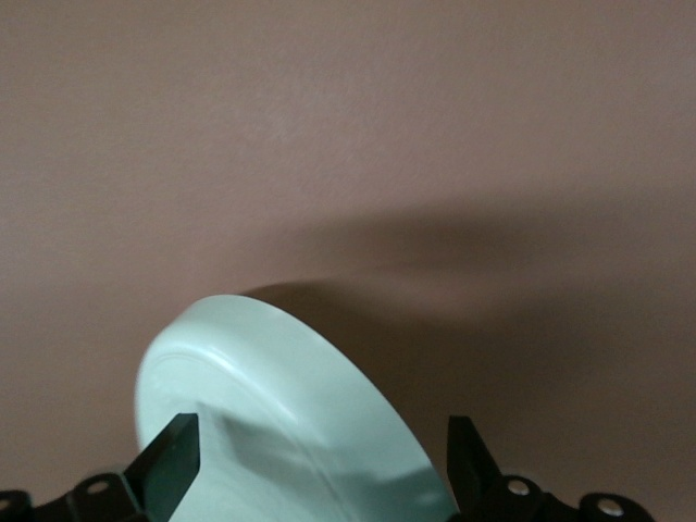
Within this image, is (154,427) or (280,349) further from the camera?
(154,427)

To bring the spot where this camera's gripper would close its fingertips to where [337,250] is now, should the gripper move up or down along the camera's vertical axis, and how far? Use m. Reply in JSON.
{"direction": "up", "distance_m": 0.070}

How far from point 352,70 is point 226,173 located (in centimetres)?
7.7

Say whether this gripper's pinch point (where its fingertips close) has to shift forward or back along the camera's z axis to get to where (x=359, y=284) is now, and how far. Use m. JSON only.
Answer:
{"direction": "forward", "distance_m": 0.049}

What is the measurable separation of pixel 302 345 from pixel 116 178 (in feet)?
0.467

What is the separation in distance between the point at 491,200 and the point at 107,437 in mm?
250

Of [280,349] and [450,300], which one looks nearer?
[280,349]

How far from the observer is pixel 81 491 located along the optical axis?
0.335 ft

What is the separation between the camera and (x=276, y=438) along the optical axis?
12.8 cm

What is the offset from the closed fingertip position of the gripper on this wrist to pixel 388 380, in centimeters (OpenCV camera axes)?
(3.0, -0.1, 6.0)

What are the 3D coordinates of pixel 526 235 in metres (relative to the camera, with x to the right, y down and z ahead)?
(0.084, -0.014, 0.200)

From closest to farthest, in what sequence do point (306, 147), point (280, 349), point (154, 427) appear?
point (280, 349)
point (154, 427)
point (306, 147)

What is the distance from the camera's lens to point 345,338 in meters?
0.220

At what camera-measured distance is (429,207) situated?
0.201 metres

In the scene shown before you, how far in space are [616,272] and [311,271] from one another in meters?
0.148

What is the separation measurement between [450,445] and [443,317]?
7.8 cm

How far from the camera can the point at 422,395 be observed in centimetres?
22.4

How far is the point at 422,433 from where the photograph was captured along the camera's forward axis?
230 mm

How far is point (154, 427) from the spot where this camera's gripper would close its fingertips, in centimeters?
7.4

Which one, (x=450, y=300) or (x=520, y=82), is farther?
(x=450, y=300)

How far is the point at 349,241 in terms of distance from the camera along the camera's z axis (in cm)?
20.8

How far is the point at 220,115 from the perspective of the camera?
199 millimetres

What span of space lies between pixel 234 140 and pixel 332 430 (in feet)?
0.467

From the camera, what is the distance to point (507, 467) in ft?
0.749

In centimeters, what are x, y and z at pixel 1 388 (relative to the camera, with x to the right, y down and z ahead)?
(-20.0, 7.1, 24.0)

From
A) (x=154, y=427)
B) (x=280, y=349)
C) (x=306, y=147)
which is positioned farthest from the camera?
(x=306, y=147)

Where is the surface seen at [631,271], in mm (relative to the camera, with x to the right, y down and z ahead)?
(134, 3, 200)
